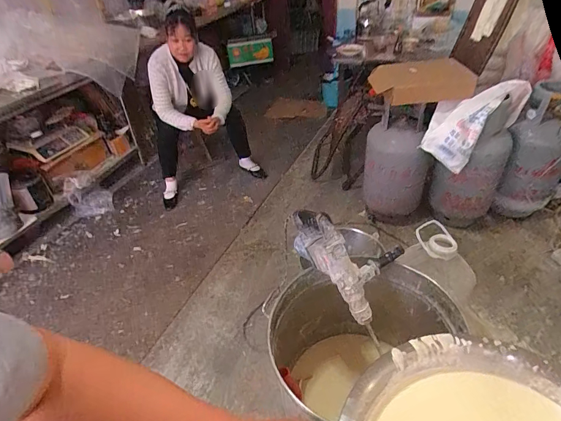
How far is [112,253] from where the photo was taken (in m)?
2.003

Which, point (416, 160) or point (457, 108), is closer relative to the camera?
point (457, 108)

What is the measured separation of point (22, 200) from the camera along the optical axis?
1.990 metres

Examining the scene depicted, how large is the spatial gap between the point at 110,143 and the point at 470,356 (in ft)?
8.172

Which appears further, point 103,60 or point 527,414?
point 103,60

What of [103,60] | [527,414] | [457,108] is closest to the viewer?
[527,414]

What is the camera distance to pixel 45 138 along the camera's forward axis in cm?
206.6

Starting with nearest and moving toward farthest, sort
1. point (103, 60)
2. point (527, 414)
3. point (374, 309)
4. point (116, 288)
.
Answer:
point (527, 414) < point (374, 309) < point (116, 288) < point (103, 60)

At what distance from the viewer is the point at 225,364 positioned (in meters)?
1.463

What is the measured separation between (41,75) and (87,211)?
2.668 ft

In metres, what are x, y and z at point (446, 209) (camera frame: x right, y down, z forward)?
(0.903, -0.006, 1.944)

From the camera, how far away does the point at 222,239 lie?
206.4cm

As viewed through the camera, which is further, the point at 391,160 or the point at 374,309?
the point at 391,160

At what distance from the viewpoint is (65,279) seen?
6.191ft

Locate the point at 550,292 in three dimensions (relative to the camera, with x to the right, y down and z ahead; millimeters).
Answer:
(1257, 379, 1664)

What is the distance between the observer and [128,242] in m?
2.087

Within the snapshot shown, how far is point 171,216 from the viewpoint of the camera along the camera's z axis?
226.5cm

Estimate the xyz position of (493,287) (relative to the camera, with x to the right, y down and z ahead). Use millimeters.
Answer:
(1013, 365, 1704)

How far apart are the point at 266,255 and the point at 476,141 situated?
115.9 cm

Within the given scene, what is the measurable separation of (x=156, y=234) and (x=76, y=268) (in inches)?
17.39

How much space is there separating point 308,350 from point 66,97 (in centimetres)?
195.4

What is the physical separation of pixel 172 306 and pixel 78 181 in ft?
3.707

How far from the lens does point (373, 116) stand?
2.141 meters
